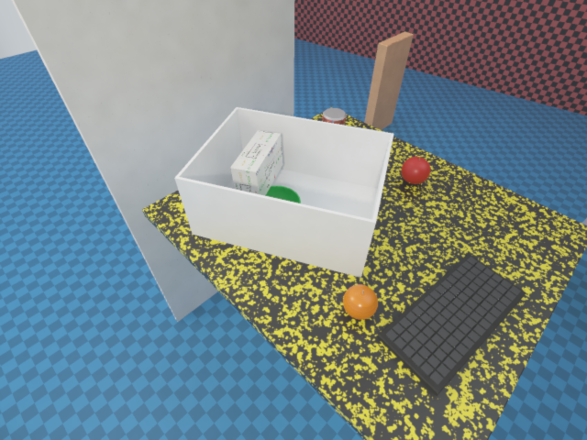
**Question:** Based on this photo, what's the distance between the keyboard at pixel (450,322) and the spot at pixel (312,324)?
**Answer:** 10.2 in

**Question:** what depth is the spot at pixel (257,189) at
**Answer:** 30.3 in

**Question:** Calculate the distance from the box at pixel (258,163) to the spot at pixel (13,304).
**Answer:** 64.5 in

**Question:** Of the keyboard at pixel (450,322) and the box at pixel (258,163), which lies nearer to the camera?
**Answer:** the keyboard

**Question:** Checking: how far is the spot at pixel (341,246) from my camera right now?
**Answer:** 26.3 in

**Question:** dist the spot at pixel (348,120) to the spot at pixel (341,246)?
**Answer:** 24.9 in

